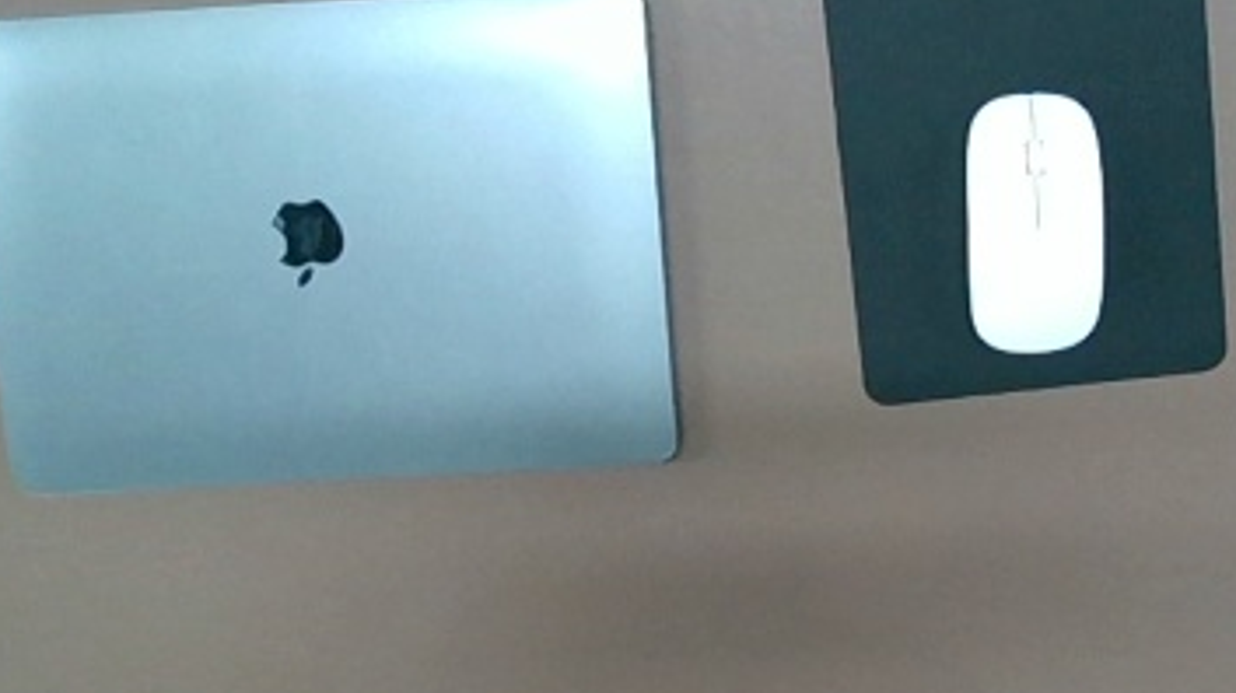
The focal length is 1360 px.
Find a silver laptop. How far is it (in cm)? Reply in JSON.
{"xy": [316, 236], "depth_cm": 59.0}
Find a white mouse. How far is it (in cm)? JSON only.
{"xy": [1031, 141], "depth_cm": 58.5}
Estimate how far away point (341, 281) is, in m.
0.593
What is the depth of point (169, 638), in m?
0.631
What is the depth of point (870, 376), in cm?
60.7
